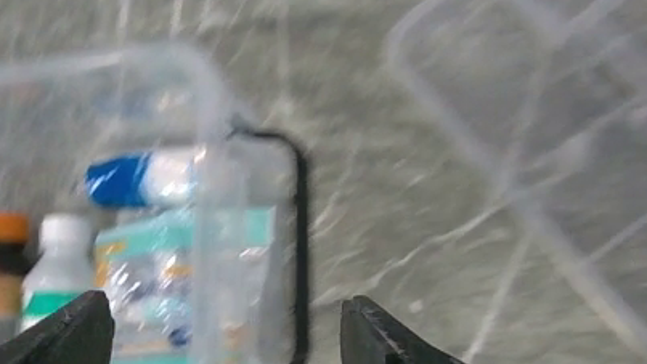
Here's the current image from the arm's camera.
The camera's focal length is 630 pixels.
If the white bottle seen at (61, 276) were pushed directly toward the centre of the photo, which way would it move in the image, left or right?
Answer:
right
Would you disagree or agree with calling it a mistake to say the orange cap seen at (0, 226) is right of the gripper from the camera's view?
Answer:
agree
